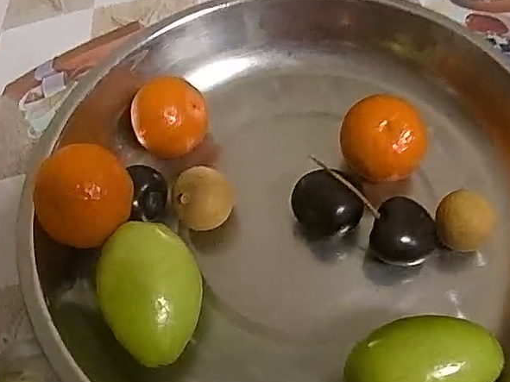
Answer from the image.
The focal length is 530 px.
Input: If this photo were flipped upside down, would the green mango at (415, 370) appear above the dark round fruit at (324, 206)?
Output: yes
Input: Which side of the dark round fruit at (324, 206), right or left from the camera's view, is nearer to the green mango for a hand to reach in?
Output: right
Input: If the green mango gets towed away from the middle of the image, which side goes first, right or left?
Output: right
